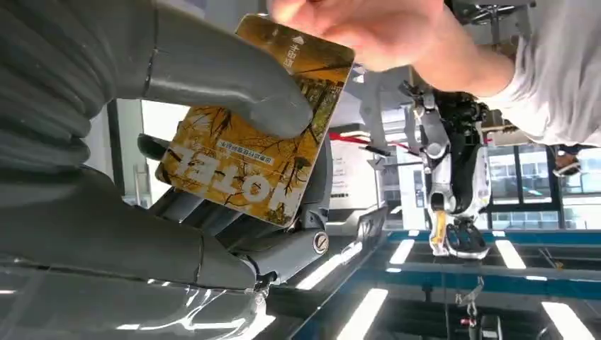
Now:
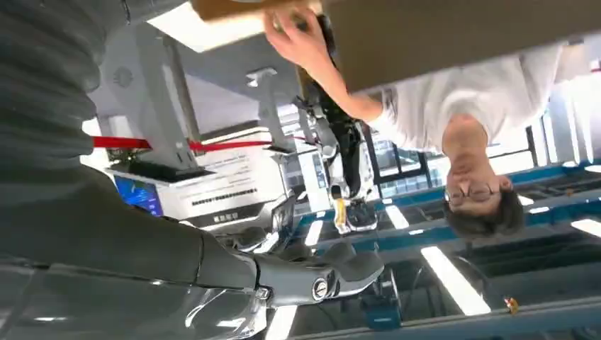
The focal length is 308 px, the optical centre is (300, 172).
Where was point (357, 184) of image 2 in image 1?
[467, 198]
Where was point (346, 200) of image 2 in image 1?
[450, 215]
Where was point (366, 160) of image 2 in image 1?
[483, 170]
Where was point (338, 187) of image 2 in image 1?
[441, 196]
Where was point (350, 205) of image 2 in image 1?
[453, 222]
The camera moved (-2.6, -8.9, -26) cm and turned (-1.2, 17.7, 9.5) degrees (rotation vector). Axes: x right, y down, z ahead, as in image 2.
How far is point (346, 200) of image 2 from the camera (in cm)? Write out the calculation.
Same point in image 1: (450, 215)
Lens distortion: small
Corrected for the turn = (450, 215) rotated by (1.2, -17.7, -9.5) degrees = (349, 189)
Disparity in y = 189 - 200 = -11 px
Pixels from centre = 189 - 172 = 17 px
Depth = (focal length · move down - pixels from centre · move ahead) / disparity = (308 · (-8.9) - 17 · (-26)) / (-11) = (-2741.2 - (-442)) / (-11) = -2299.2 / (-11) = 209.0 cm
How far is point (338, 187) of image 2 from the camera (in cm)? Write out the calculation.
Same point in image 1: (441, 196)
Lens distortion: small
Corrected for the turn = (441, 196) rotated by (1.2, -17.7, -9.5) degrees = (339, 174)
Disparity in y = 174 - 187 = -13 px
Pixels from centre = 174 - 172 = 2 px
Depth = (focal length · move down - pixels from centre · move ahead) / disparity = (308 · (-8.9) - 2 · (-26)) / (-13) = (-2741.2 - (-52)) / (-13) = -2689.2 / (-13) = 206.9 cm
